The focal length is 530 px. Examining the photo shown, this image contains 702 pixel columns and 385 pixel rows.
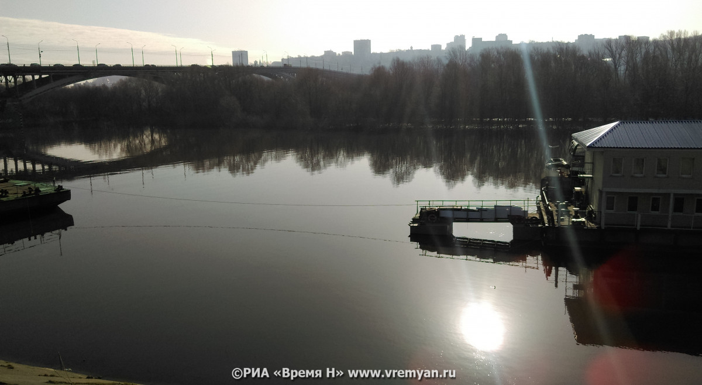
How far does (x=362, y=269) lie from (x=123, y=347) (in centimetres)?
990

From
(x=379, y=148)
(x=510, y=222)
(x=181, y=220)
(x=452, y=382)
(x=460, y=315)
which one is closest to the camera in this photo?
(x=452, y=382)

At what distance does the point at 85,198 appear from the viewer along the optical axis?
38.4 m

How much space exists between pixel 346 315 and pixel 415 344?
290 centimetres

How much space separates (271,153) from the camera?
201ft

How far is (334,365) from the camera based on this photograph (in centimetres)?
1477

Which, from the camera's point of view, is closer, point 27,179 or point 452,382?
point 452,382

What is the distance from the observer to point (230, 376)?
14.3m

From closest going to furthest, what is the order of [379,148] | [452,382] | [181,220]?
1. [452,382]
2. [181,220]
3. [379,148]

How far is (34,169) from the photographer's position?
52812 millimetres

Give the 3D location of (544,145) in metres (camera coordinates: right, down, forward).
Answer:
(23.49, -5.65, 64.06)

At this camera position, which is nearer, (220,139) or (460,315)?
(460,315)

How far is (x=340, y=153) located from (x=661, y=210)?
4153cm

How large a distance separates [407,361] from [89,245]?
62.5ft

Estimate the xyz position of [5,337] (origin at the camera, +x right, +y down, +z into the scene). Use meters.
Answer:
(-10.82, 4.54, 16.52)

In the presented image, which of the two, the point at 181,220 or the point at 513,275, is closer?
the point at 513,275

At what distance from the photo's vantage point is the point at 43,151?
67562 mm

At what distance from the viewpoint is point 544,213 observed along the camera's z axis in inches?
1065

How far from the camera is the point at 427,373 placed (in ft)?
47.1

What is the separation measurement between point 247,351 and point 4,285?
1239 cm

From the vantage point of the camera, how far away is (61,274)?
2247cm

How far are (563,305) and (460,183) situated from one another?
22.9 metres

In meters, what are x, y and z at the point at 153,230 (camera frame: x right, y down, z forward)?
(-10.81, 2.10, 28.88)
